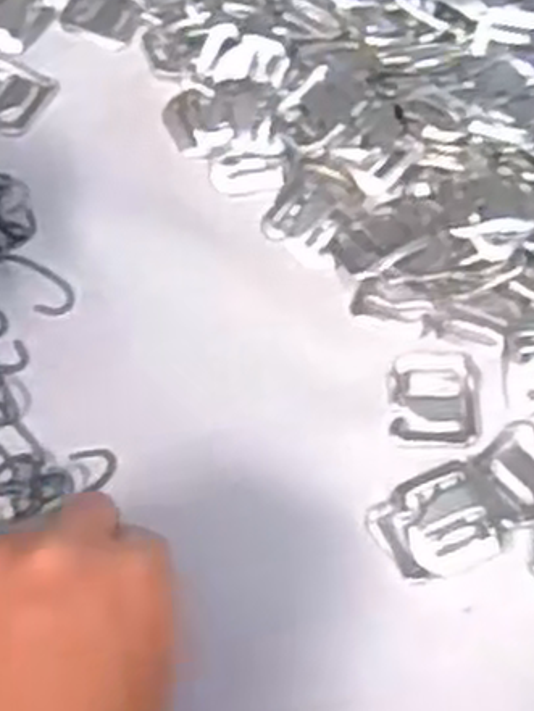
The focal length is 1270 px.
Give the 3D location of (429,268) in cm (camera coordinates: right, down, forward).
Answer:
(6.2, -3.3, 47.6)

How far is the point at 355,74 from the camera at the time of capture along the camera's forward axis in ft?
1.68

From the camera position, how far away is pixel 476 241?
47.4cm

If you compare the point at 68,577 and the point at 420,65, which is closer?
the point at 68,577

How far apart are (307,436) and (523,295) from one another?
97mm

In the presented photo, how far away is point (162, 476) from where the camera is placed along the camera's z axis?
18.20 inches

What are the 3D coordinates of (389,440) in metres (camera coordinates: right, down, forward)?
(0.044, 0.030, 0.460)

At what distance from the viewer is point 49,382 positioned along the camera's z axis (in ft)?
1.58

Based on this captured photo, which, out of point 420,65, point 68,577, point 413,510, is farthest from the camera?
point 420,65

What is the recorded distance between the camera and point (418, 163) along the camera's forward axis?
499 mm

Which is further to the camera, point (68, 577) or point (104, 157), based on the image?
point (104, 157)

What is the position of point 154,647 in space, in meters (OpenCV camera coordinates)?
(-0.030, 0.078, 0.353)

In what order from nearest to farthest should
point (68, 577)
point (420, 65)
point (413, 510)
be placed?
point (68, 577) < point (413, 510) < point (420, 65)

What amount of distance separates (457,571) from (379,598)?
2.8 centimetres

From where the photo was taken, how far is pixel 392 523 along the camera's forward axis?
0.45 m

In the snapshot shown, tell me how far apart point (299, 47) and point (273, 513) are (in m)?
0.20

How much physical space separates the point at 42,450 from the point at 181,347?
6.3cm

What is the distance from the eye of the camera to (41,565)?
13.94 inches

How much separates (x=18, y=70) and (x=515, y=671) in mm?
316

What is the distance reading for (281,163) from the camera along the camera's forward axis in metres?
0.51

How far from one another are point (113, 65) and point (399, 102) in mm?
128

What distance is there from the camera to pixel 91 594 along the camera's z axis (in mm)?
350
